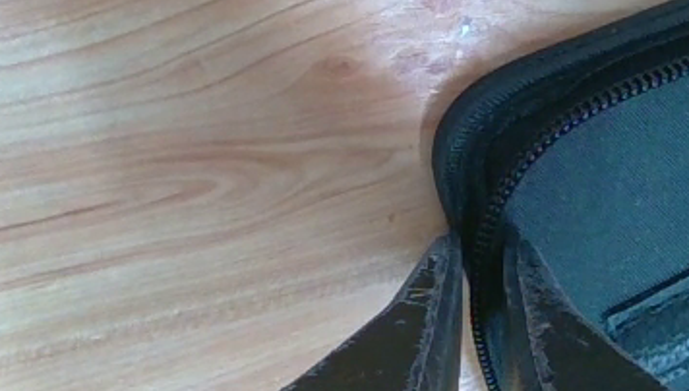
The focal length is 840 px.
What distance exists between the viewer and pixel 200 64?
0.412ft

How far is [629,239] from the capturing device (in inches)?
6.03

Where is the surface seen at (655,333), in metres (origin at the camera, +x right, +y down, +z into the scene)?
(0.063, 0.028, 0.163)

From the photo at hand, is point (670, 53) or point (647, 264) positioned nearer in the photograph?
point (670, 53)

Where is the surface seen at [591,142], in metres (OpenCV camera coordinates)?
(0.043, -0.009, 0.141)

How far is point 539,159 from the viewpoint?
0.140 m

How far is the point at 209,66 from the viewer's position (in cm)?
12.6

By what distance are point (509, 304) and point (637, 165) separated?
44 mm

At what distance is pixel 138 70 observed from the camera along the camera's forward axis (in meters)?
0.124

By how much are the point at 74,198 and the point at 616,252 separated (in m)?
0.094

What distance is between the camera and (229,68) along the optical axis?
12.6 cm

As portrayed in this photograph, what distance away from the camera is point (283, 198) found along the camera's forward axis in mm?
139

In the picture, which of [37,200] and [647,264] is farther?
[647,264]

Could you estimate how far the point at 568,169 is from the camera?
0.470 feet

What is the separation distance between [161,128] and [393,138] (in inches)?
1.41

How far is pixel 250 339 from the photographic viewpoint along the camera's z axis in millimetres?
152

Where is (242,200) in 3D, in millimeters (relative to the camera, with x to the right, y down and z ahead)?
(-15, 1, 138)

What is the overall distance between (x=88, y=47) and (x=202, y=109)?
0.058ft

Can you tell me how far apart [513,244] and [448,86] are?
28 mm

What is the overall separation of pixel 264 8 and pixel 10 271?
5.6cm
